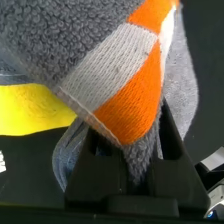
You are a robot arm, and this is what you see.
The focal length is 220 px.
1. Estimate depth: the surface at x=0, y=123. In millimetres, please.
189 mm
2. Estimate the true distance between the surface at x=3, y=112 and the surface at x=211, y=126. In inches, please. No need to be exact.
14 in
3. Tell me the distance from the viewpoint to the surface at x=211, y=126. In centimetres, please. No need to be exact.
42 cm
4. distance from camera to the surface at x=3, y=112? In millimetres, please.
184 mm
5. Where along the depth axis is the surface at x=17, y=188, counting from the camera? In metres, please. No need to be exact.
0.25 m
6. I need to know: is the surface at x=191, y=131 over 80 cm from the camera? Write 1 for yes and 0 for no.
0
